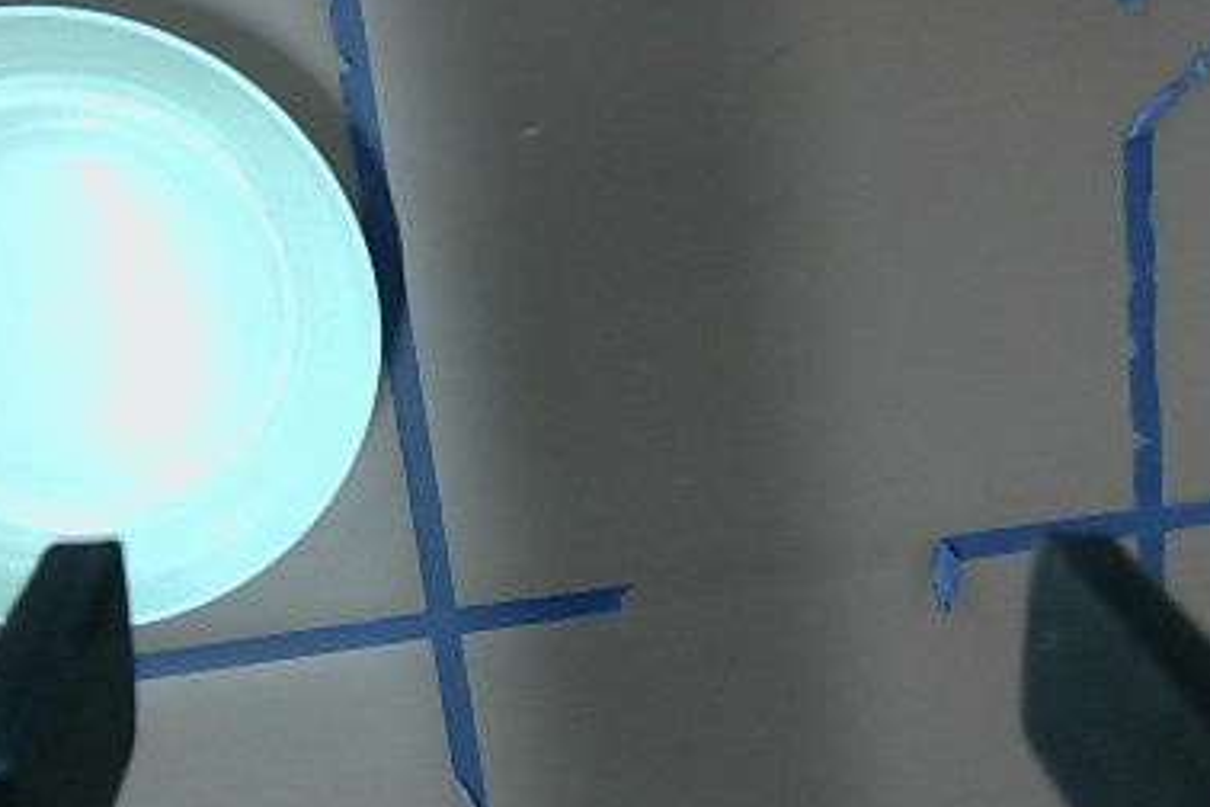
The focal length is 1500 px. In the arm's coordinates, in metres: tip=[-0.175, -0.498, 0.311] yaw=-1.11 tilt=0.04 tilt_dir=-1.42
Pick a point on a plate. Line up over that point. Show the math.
Plate: at (52, 286)
Where the gripper would land: (493, 123)
Offset right in the picture ≈ -0.139 m
Offset up in the picture ≈ -0.047 m
Picture right, in the arm's axes = (cos(yaw), sin(yaw)) = (cos(-1.11), sin(-1.11)) = (0.445, -0.896)
Picture up, in the arm's axes = (-sin(yaw), cos(yaw)) = (0.896, 0.445)
Move = offset right × picture right + offset up × picture up = -0.139 × (0.445, -0.896) + (-0.047) × (0.896, 0.445) = (-0.104, 0.104) m
Target = tip + move = (-0.175, -0.498) + (-0.104, 0.104) = (-0.279, -0.394) m
Length of the move = √((-0.104)² + 0.104²) = 0.147 m
Already lined up (within 0.02 m)? 0.147 ≥ 0.02, so no
